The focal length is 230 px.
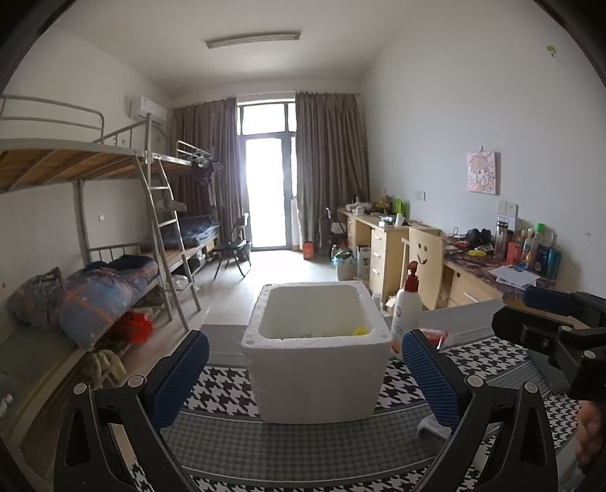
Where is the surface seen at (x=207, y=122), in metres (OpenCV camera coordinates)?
(-1.606, -2.111, 3.323)

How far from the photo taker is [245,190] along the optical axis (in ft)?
12.219

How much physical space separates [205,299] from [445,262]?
7.318 feet

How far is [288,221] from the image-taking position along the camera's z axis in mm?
3966

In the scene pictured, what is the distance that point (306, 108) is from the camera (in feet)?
11.183

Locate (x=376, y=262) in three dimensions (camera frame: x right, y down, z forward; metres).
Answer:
(0.679, 0.146, 2.088)

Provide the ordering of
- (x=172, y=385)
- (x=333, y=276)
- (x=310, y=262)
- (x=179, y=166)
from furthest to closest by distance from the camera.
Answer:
(x=310, y=262), (x=333, y=276), (x=179, y=166), (x=172, y=385)

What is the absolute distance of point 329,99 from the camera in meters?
3.393

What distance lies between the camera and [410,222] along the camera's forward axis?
7.221 ft

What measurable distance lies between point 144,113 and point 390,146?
11.228ft

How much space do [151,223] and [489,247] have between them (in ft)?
7.760

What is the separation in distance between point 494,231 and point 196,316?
2.518 m

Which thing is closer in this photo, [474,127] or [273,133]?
[474,127]

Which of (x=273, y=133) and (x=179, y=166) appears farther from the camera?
(x=273, y=133)

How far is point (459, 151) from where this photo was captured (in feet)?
4.763

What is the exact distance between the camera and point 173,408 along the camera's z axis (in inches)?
2.45

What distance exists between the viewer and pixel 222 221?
3676mm

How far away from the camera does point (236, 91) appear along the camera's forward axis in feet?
10.642

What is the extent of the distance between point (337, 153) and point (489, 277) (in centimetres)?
330.9

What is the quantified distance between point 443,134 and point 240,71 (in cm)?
310.5

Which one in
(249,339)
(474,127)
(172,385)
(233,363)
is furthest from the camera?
(474,127)

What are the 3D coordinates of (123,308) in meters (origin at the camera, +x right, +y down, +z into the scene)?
(-1.010, 0.329, 0.989)

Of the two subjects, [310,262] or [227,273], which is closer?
[227,273]
